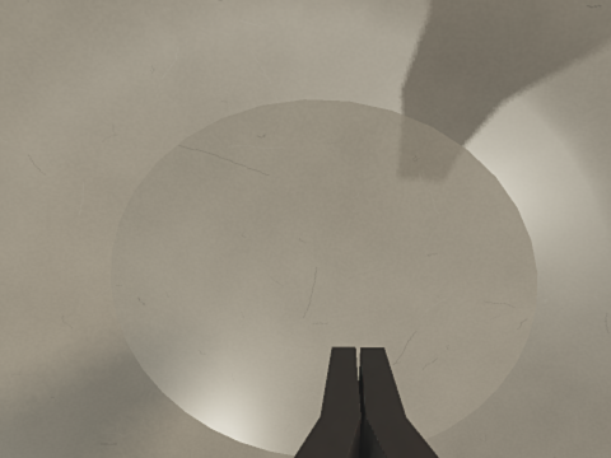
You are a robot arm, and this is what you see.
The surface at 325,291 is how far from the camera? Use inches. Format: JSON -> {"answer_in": 5.5}
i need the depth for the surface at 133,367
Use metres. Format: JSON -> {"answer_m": 0.154}
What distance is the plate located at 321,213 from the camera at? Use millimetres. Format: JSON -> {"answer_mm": 129}
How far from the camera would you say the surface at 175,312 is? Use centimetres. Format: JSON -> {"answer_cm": 14.5}
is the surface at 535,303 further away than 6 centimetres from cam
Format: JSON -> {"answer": true}
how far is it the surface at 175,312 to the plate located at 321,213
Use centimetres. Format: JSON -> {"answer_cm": 4.9}
